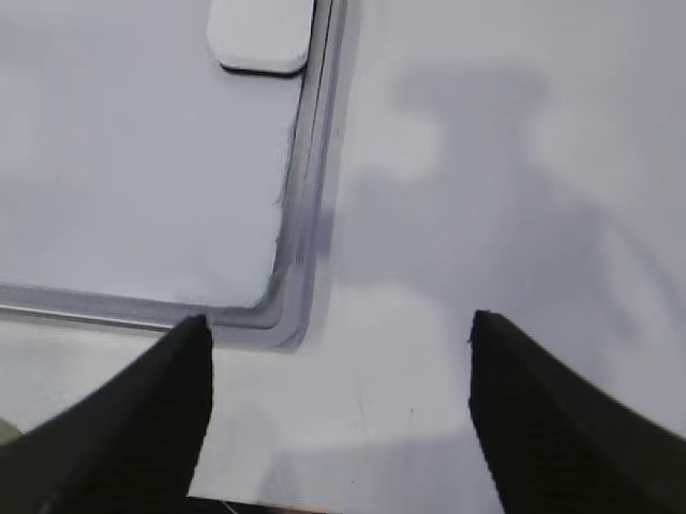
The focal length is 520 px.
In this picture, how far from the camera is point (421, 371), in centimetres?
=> Close to 28.0 cm.
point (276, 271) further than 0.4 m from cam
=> No
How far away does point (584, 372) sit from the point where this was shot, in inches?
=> Roughly 11.2 in.
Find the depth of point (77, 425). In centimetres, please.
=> Estimated at 7.7 cm.
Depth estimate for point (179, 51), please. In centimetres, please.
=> Roughly 34.4 cm.
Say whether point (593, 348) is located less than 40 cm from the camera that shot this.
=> Yes
